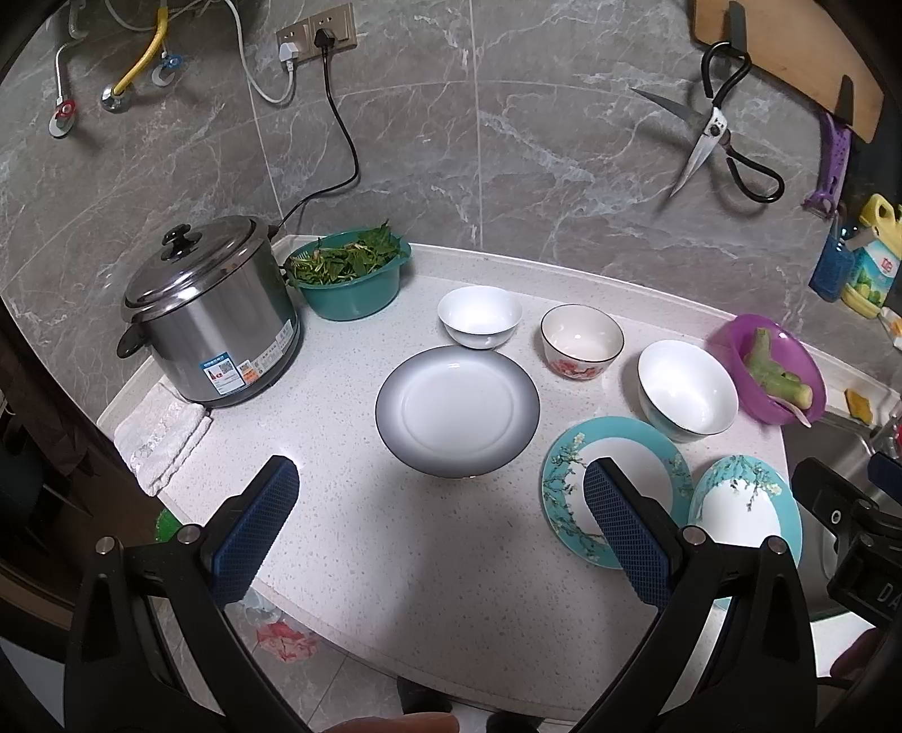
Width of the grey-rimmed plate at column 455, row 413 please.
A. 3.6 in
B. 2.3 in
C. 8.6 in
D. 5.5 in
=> C.
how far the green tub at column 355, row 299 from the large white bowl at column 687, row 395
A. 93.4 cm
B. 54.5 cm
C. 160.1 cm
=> B.
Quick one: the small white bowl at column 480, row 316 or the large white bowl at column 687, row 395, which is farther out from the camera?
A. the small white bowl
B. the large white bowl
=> A.
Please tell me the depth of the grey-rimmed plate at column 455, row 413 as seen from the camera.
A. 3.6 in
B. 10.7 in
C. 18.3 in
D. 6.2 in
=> C.
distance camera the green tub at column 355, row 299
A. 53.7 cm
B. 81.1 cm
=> A.
